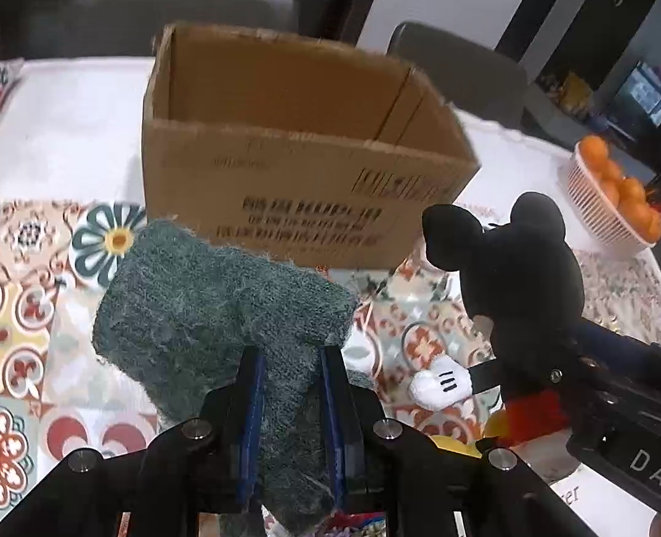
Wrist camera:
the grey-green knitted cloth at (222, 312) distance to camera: 5 inches
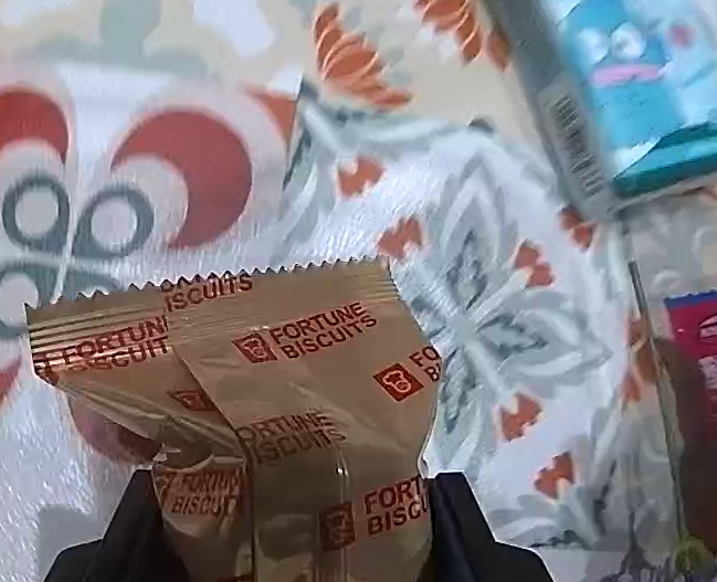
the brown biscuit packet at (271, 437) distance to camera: 4 inches
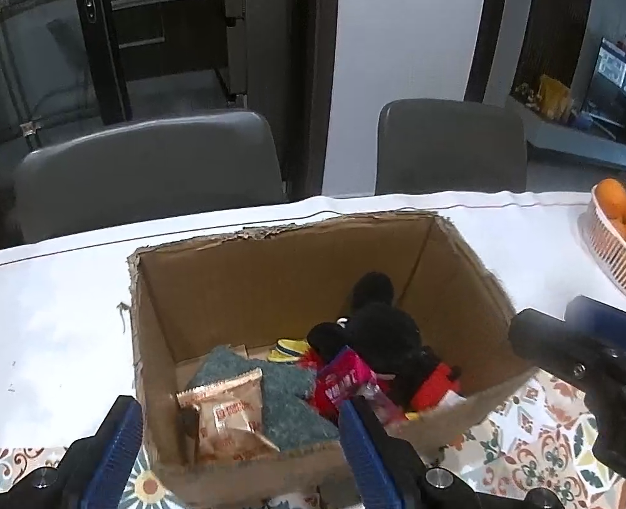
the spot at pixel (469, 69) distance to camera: 53 inches
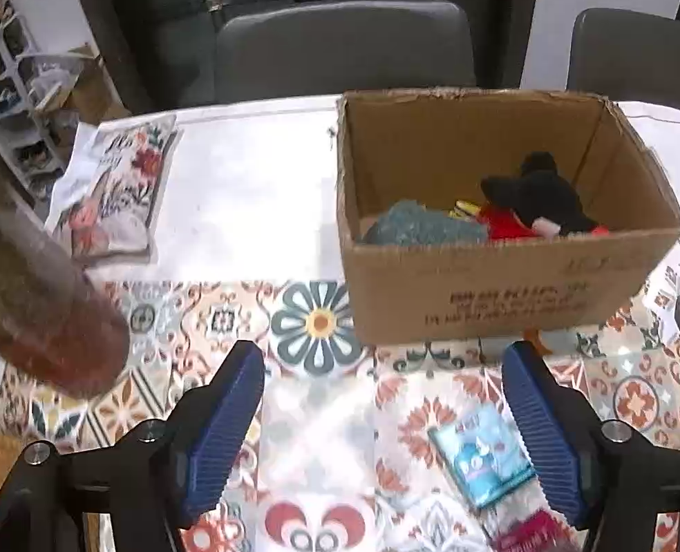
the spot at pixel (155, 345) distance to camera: 15 inches
